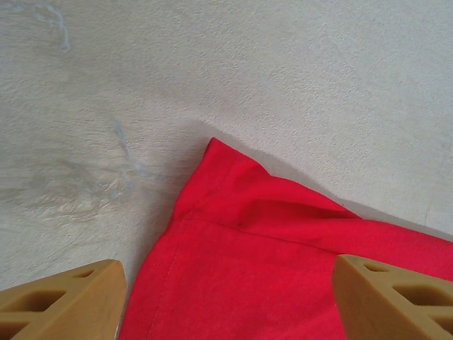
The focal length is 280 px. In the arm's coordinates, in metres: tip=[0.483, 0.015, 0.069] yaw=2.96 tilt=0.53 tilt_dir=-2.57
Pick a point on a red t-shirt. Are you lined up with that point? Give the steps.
Red t-shirt: pixel (239, 265)
Where the gripper would land: (189, 228)
Error right in the picture ≈ 0.028 m
Error up in the picture ≈ -0.024 m
Picture right, in the arm's axes = (cos(yaw), sin(yaw)) = (cos(2.96), sin(2.96)) = (-0.984, 0.181)
Picture up, in the arm's axes = (-sin(yaw), cos(yaw)) = (-0.181, -0.984)
Move = error right × picture right + error up × picture up = 0.028 × (-0.984, 0.181) + (-0.024) × (-0.181, -0.984) = (-0.023, 0.029) m
Target = tip + move = (0.483, 0.015) + (-0.023, 0.029) = (0.460, 0.044) m
Length of the move = √((-0.023)² + 0.029²) = 0.037 m
Lined up (within 0.02 m)? 0.037 ≥ 0.02, so no
